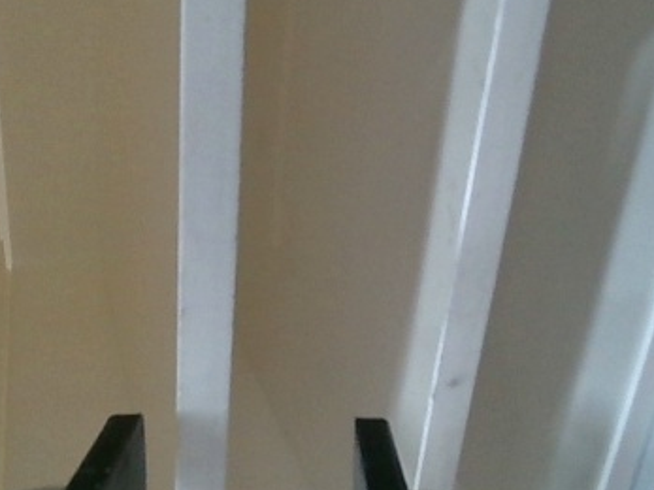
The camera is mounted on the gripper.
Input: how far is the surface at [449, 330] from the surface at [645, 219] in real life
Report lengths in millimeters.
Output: Best guess: 76 mm.
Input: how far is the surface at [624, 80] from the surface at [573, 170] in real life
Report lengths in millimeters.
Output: Best guess: 34 mm.
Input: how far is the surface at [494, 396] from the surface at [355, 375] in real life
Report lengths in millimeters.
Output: Best guess: 73 mm.
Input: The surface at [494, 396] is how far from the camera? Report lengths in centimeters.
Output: Somewhere near 28.8 cm.
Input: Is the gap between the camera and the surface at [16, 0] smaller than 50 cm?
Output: Yes.
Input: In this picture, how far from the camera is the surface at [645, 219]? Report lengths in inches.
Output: 8.6 in from the camera.
